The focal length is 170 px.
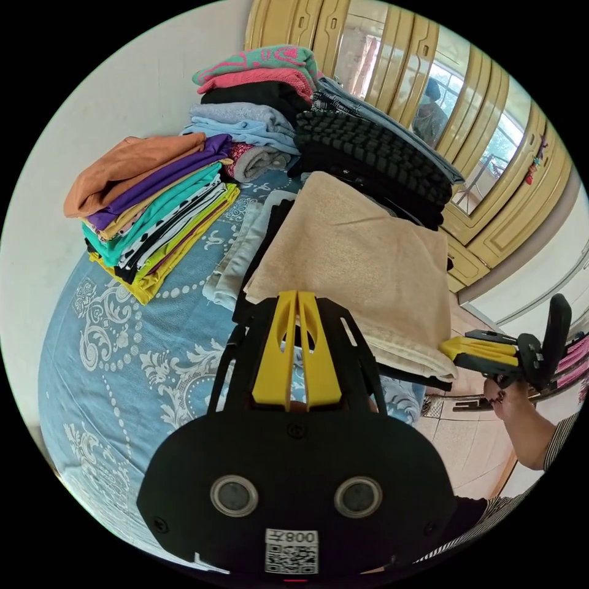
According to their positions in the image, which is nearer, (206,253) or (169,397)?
(169,397)

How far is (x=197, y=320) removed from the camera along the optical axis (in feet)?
1.106

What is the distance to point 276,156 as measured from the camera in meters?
0.572

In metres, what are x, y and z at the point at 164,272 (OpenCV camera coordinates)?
(-0.342, -0.072, 0.356)

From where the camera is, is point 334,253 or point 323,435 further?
point 334,253

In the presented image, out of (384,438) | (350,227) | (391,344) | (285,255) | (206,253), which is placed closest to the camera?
(384,438)

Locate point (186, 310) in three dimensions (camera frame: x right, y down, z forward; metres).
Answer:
(-0.254, 0.022, 0.344)

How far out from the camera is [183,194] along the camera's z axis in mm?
335

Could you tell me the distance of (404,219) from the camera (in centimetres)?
37.4

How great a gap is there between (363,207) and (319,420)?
432mm

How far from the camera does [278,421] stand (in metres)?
0.049

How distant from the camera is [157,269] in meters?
0.350

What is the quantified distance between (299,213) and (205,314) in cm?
28.8

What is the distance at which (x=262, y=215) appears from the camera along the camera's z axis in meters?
0.389

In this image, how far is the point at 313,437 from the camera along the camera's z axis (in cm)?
4.5

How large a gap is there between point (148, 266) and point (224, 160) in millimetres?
369

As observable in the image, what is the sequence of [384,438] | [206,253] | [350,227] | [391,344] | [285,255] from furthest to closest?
[206,253] > [350,227] > [285,255] > [391,344] > [384,438]

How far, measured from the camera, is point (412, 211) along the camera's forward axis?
1.511 ft

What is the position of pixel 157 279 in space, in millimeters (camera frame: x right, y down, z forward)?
(-352, -53, 342)

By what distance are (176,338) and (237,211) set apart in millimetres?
412

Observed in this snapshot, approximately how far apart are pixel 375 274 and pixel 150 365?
520 millimetres

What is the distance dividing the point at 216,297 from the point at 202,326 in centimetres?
9.9
